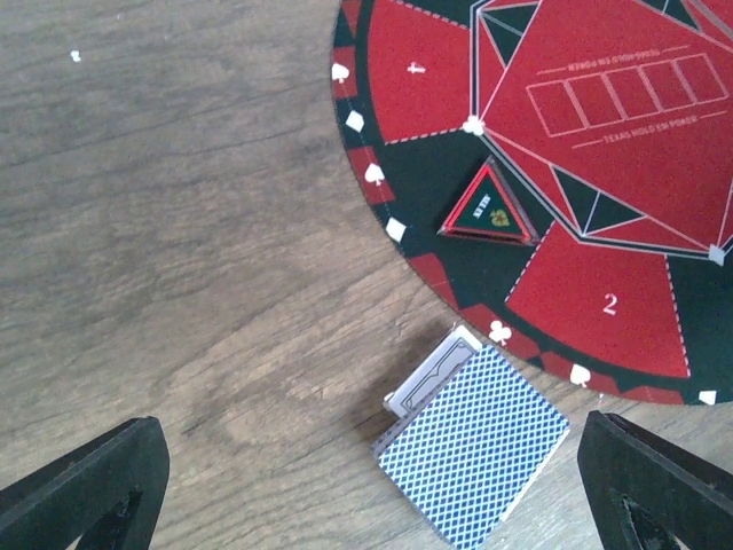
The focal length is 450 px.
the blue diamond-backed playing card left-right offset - 5 cm right
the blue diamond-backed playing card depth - 23 cm
